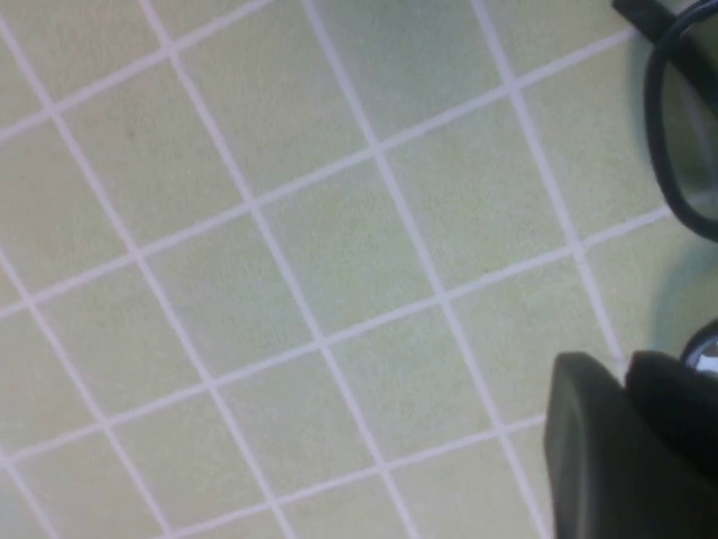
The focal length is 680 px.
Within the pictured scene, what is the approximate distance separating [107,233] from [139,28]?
0.062 meters

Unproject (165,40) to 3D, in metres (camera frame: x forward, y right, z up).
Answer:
(0.195, -0.054, 0.069)

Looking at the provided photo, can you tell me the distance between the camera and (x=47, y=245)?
218 millimetres

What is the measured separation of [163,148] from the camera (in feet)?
0.671

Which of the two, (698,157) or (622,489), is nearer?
(622,489)

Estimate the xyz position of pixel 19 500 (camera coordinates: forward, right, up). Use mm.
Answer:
(249, -122, -78)

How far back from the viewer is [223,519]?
24.1 cm

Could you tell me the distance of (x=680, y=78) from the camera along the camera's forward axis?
0.603 ft

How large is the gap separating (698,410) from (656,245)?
0.370 ft

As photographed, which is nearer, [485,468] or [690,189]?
[690,189]

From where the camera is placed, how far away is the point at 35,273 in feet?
0.726

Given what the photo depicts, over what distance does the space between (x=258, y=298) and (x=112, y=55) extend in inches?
3.25

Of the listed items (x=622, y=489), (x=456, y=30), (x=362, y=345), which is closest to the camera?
(x=622, y=489)

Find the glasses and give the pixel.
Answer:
[662,125]

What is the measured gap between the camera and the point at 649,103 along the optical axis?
0.184m

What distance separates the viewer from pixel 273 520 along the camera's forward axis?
9.39 inches

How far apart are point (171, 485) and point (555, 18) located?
19.2 centimetres

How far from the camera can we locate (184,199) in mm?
208
